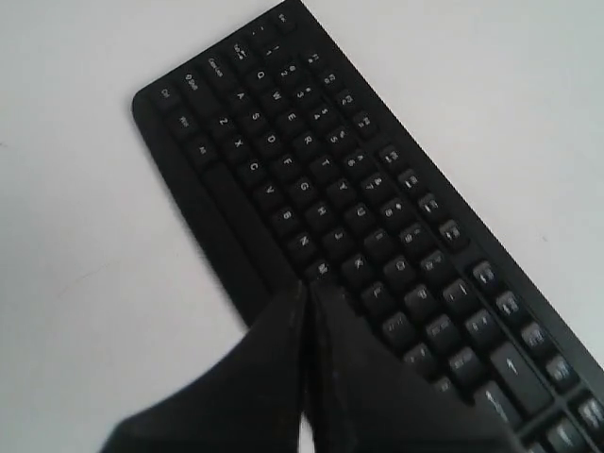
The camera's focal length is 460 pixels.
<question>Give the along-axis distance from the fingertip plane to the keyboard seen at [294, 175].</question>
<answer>17.6 centimetres</answer>
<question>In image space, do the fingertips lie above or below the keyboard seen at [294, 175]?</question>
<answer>below</answer>
